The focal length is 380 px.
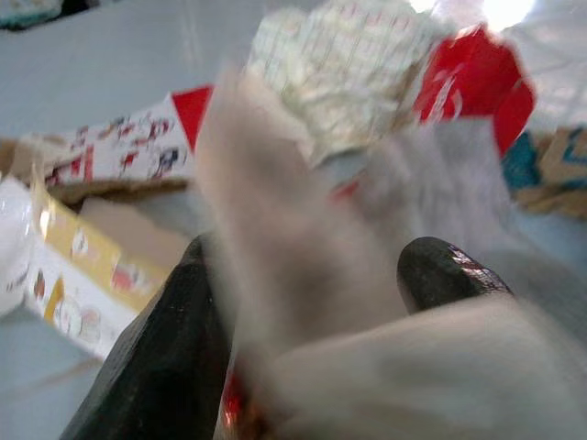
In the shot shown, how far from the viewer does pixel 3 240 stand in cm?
14.8

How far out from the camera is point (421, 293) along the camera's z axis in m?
0.080

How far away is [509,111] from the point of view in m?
0.177

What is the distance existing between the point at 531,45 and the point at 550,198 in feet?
0.723

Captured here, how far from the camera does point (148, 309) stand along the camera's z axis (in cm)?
6.9

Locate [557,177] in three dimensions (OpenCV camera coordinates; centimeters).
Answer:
(12.8, -1.9, 18.3)

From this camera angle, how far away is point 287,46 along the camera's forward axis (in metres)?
0.218

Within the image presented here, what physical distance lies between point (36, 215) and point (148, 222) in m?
0.046

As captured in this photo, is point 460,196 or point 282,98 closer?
point 460,196

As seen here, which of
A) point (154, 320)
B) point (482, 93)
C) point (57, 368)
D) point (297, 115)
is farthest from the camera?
point (297, 115)

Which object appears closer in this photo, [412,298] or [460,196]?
[412,298]

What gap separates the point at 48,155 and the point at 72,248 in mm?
101

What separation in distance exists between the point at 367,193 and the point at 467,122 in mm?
58

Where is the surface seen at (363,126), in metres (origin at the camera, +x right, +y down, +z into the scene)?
(0.035, -0.048, 0.199)

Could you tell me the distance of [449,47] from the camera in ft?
0.615

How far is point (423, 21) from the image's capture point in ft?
0.678

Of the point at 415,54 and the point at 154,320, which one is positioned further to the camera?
the point at 415,54

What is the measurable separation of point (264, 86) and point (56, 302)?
0.490ft

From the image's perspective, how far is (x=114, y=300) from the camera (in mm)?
126

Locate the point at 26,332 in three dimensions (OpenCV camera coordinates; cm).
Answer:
(-10.1, 4.3, 13.8)

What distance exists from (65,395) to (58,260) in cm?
4.7

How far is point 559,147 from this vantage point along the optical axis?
18.8 cm

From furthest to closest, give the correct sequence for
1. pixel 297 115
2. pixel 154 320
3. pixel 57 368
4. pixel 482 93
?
1. pixel 297 115
2. pixel 482 93
3. pixel 57 368
4. pixel 154 320
